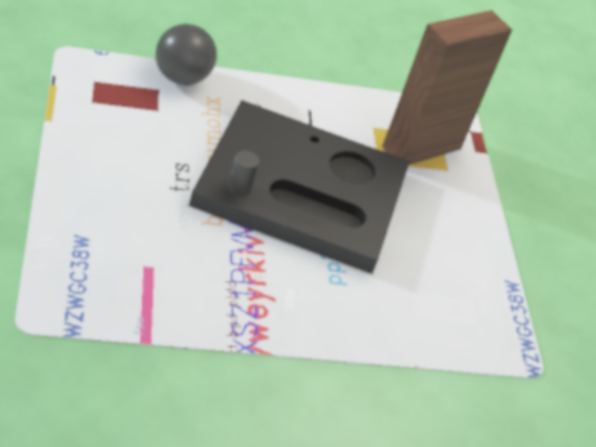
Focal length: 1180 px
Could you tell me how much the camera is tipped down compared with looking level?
~45°
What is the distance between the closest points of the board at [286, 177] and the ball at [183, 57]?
~0.04 m
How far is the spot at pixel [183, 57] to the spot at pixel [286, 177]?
~0.15 m
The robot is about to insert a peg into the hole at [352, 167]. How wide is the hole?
~0.04 m
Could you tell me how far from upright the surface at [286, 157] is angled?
~90°
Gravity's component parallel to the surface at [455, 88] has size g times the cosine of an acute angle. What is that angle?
~0°
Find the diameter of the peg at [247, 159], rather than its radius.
~0.02 m
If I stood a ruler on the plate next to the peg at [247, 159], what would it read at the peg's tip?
~0.03 m
